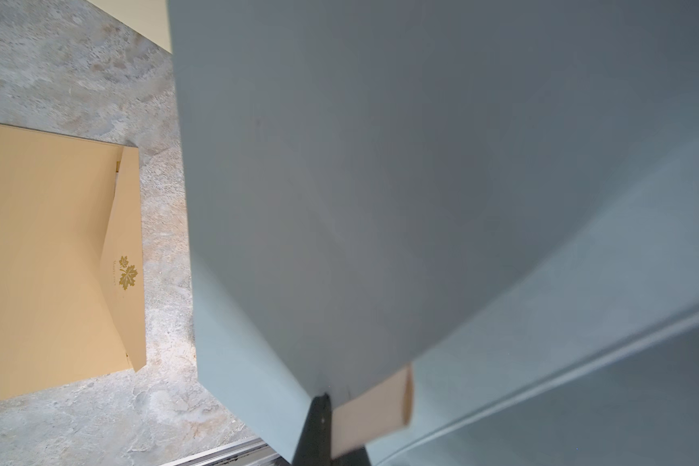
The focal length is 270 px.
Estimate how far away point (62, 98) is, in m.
0.223
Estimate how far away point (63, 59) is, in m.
0.219
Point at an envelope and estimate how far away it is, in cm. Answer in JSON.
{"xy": [50, 188], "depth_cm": 22.9}
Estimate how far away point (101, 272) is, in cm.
26.4
